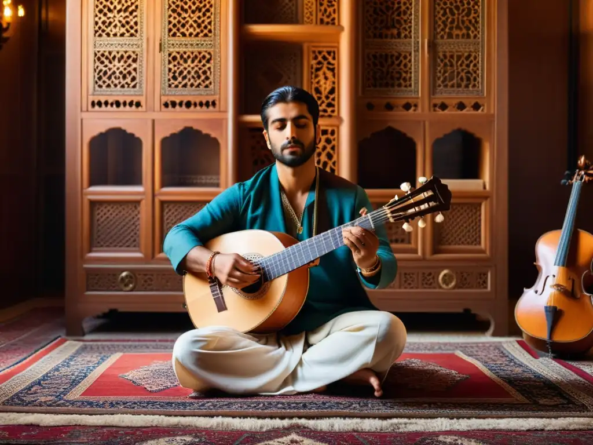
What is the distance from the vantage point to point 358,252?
6.98ft

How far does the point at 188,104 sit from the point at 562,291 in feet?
7.82

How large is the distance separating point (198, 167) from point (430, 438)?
9.50 feet

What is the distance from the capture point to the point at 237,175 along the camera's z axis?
3.69 metres

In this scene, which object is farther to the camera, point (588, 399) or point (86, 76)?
point (86, 76)

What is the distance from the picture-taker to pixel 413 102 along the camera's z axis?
3.71 m

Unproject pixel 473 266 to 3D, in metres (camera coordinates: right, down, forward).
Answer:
(1.10, 0.27, 3.69)

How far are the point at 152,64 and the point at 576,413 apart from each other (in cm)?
295

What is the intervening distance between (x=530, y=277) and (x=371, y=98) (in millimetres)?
1942

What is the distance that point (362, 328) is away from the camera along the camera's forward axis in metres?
2.26

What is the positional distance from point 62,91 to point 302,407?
11.8 feet

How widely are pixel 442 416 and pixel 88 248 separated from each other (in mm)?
2474

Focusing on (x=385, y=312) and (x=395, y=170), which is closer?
(x=385, y=312)

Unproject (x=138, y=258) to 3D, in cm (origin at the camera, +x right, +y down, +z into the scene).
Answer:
(-98, 22, 367)

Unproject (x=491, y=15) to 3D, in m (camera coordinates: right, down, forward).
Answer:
(1.21, -1.28, 3.69)

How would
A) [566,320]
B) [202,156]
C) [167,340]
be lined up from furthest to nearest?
[202,156], [167,340], [566,320]

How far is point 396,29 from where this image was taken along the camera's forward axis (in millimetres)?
3732

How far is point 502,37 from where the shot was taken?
12.1 feet

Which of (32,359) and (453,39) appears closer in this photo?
(32,359)

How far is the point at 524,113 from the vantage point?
14.9 ft

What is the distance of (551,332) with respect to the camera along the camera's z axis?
9.66 feet

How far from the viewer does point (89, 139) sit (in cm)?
368

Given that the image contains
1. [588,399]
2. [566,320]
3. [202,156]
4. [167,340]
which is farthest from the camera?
[202,156]
